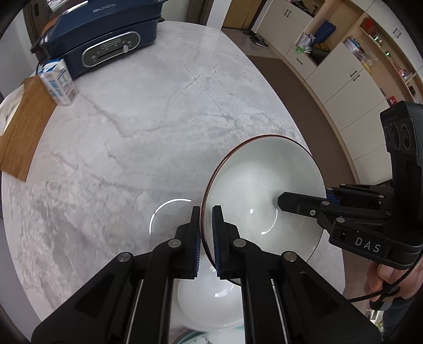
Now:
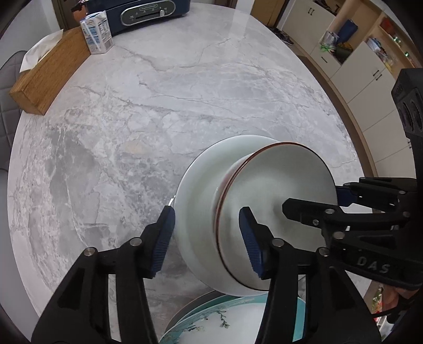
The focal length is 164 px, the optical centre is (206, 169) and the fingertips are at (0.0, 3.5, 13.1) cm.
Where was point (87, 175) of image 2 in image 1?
[84, 252]
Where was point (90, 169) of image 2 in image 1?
[85, 248]
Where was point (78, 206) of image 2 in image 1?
[84, 276]
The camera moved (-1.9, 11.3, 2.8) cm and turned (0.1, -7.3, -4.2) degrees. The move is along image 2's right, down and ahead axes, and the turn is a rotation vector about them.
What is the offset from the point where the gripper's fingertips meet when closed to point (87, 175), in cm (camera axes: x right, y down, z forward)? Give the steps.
Match in image 1: (84, 252)
Lens distortion: too large to triangulate
Estimated depth ≈ 18.3 cm
Right of the camera ≈ -16.6 cm
Down from the camera ≈ 0.7 cm
Offset = (right, down, depth) - fingertips = (-16.6, 0.7, 18.3) - (0.0, 3.5, 13.1) = (-16.6, -2.8, 5.2) cm
If I closed now, would that point be between the fingertips? no
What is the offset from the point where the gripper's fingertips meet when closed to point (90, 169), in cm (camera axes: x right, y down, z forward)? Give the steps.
Match in image 1: (85, 248)
Lens distortion: too large to triangulate
Estimated depth ≈ 18.6 cm
Right of the camera ≈ -16.2 cm
Down from the camera ≈ 0.0 cm
Offset = (right, down, depth) - fingertips = (-16.2, 0.0, 18.6) - (0.0, 3.5, 13.1) = (-16.2, -3.5, 5.5) cm
If I closed now, would that point be between the fingertips? no
